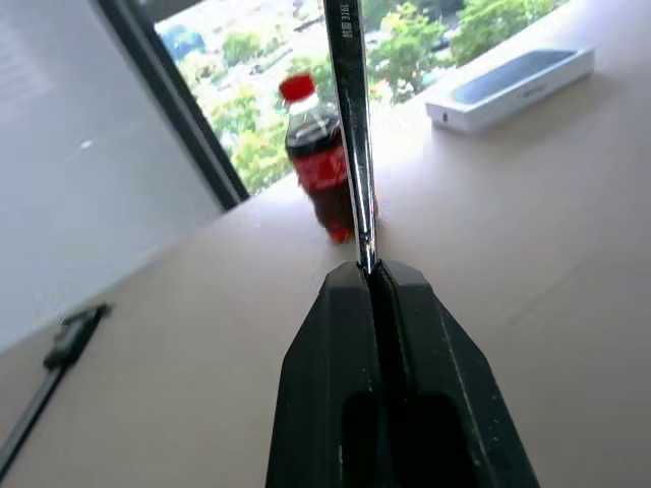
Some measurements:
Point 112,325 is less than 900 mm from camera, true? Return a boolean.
True

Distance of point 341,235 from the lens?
381 mm

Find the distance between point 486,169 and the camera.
391 mm

